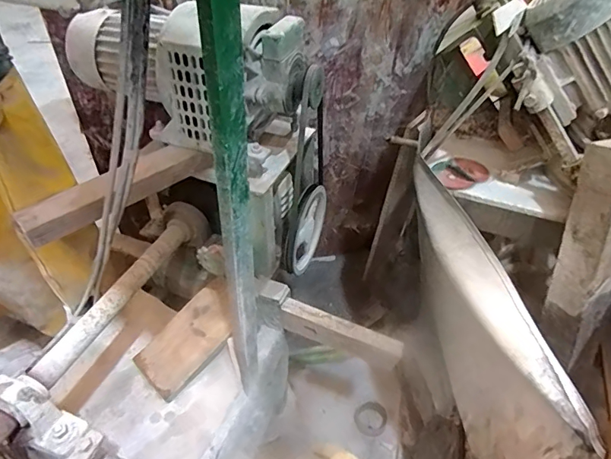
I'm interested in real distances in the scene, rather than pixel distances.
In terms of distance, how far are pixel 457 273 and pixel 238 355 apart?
0.456m

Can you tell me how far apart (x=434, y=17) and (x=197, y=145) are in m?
0.692

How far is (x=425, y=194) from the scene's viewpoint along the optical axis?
2.958ft

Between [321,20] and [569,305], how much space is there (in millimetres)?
813

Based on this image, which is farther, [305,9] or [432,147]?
[305,9]

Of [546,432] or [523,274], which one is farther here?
[523,274]

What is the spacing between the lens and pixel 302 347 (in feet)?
4.458

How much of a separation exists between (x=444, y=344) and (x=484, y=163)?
1.412ft

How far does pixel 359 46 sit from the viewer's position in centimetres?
109.4

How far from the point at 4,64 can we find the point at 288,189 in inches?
21.06

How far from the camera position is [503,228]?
1.007 meters

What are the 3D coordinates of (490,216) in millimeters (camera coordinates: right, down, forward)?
(428, -29, 1009)

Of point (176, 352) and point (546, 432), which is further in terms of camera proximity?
point (176, 352)

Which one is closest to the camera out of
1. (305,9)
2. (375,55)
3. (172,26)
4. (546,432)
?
(546,432)

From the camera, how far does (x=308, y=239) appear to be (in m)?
1.025

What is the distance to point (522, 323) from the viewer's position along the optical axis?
2.262 feet

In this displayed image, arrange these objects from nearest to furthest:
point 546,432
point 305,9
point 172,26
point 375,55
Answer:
point 546,432 < point 172,26 < point 305,9 < point 375,55

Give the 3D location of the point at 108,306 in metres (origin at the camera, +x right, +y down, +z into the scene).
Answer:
(-0.327, 0.128, 0.723)

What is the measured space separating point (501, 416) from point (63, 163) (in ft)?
2.936

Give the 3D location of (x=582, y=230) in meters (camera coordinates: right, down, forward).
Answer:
(0.493, 0.002, 0.776)

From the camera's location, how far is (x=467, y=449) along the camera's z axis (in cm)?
97.6

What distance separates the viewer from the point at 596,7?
68.7 cm

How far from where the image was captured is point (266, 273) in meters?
0.967
